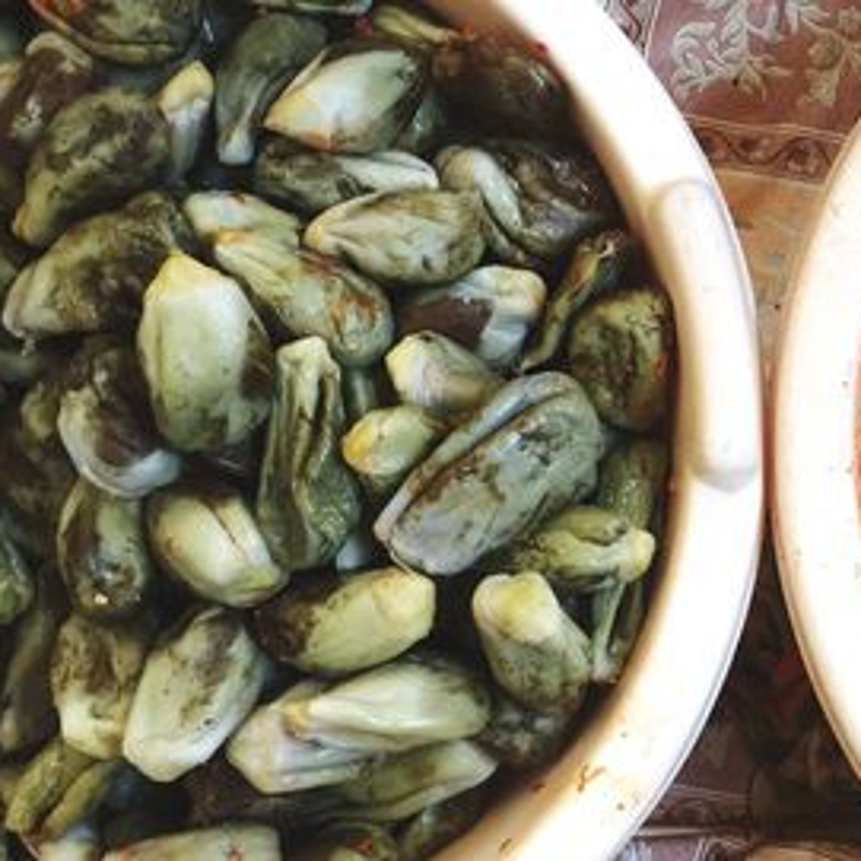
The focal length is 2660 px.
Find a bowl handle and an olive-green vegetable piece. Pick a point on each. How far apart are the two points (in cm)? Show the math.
Bowl handle: at (713, 335), depth ≈ 83.9 cm
Olive-green vegetable piece: at (306, 462), depth ≈ 79.5 cm
Difference across the image ≈ 12.7 cm
Depth difference = 83.9 − 79.5 = 4.4 cm
Distance = √(difference across the image² + depth difference²) = √(12.7² + 4.4²) = 13.4 cm
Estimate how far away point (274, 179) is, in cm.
82.4
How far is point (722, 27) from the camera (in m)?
1.039
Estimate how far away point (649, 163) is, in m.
0.848
